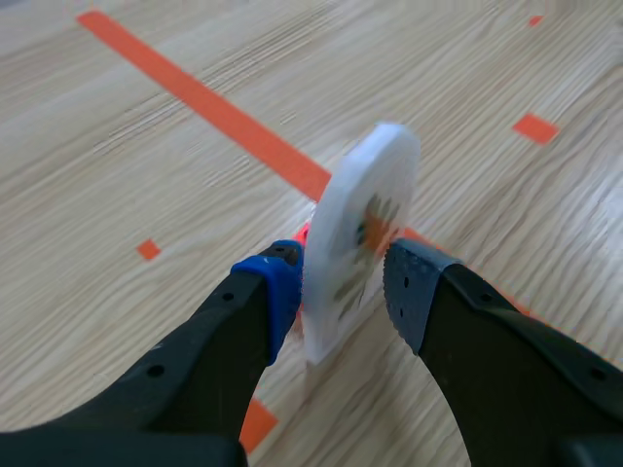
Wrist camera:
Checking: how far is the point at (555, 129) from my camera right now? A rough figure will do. 8in
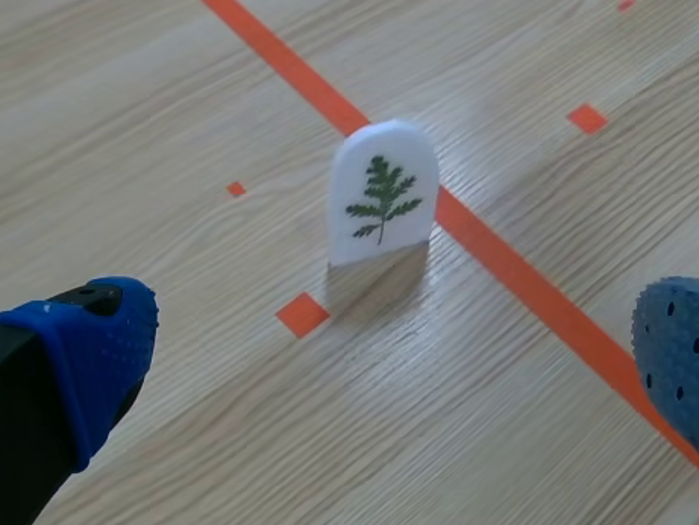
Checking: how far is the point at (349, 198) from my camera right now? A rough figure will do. 11in
